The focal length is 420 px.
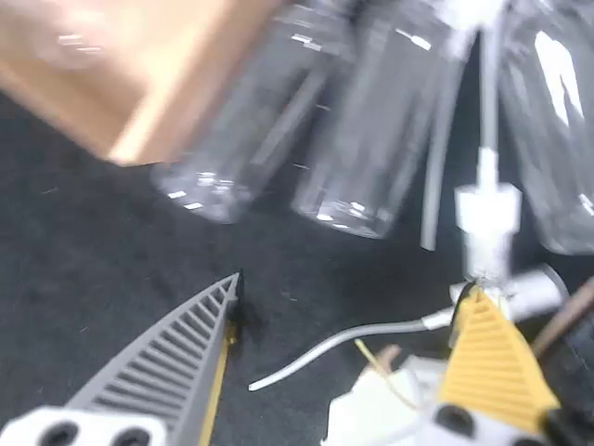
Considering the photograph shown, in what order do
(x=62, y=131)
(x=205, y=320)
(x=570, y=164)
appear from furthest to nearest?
(x=62, y=131)
(x=570, y=164)
(x=205, y=320)

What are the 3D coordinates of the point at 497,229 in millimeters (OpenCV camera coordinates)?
(92, 5, 185)

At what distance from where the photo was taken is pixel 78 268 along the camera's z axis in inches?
9.15

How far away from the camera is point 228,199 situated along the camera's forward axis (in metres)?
0.207

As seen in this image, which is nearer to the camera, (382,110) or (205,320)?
(205,320)

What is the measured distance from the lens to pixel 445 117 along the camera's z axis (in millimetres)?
189

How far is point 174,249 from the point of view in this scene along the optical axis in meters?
0.222

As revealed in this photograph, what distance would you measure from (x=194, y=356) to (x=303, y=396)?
0.467 feet

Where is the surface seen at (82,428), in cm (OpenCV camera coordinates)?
(-3.4, 3.5, 7.0)

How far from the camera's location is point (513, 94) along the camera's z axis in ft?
0.596

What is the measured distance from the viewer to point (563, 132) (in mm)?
178

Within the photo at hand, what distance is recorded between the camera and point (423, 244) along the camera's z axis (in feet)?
0.653

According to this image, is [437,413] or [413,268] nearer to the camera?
[437,413]

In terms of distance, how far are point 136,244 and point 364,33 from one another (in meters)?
0.153

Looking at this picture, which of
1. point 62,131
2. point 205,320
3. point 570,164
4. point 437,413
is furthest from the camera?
point 62,131

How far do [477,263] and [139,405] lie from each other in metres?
0.161

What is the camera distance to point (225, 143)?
20.3cm

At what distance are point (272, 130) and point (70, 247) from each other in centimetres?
12.9

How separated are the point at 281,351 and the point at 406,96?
0.140m

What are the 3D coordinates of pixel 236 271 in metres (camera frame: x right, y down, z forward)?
(-0.026, 0.028, 0.217)

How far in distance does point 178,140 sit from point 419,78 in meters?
0.111

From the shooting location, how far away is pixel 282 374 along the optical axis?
22.1cm

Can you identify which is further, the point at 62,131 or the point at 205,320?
the point at 62,131
